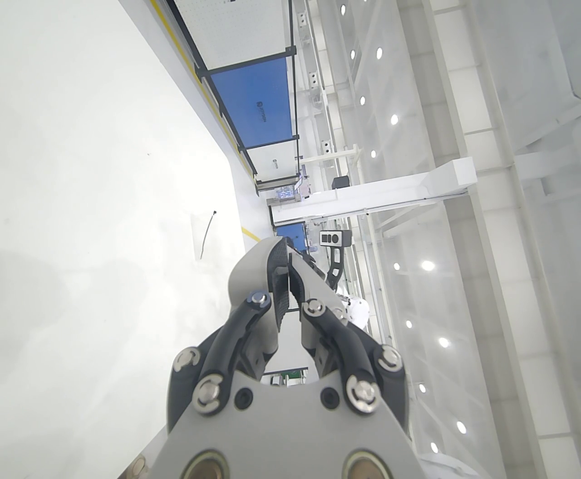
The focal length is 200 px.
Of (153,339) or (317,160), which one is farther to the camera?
(317,160)

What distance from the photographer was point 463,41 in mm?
2561

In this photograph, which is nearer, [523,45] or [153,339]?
[153,339]

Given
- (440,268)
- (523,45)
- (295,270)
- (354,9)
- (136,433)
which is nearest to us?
(295,270)

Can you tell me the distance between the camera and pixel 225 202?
58.3 centimetres

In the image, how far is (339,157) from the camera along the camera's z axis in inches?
163.17

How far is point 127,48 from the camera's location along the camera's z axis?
0.274 m

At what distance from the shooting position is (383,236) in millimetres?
4472

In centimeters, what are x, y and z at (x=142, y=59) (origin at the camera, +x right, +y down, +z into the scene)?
(-20.8, -27.2, 30.2)

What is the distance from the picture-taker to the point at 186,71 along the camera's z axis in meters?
1.219

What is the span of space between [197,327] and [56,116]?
0.328m

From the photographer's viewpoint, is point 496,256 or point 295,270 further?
point 496,256

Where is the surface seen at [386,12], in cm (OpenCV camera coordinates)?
(169.2, -372.0, 329.3)

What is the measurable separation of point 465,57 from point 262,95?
9.652 feet

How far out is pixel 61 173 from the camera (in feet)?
0.581

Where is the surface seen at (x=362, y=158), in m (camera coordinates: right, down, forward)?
(1.787, -1.845, 4.487)

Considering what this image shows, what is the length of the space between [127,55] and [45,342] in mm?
350

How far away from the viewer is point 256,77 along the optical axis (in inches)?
54.50

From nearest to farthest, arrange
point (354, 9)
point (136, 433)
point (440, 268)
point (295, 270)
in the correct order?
point (295, 270) < point (136, 433) < point (440, 268) < point (354, 9)

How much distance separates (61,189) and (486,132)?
154.83 inches

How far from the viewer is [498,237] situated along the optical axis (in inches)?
98.10

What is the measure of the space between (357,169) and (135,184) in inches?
186.95

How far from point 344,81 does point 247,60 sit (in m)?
4.166
